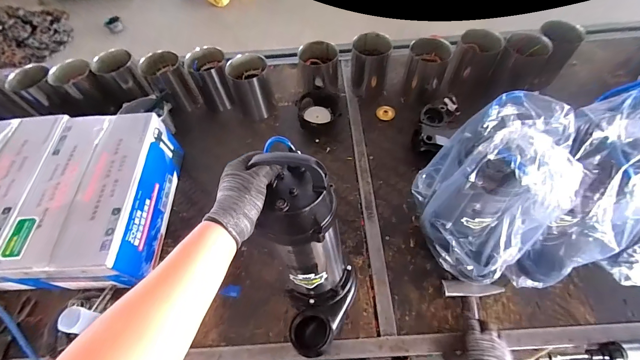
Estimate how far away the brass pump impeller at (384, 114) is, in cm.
97.9
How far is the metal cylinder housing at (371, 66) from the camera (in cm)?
98.1
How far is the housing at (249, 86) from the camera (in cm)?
95.7
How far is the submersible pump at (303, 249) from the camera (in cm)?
49.8
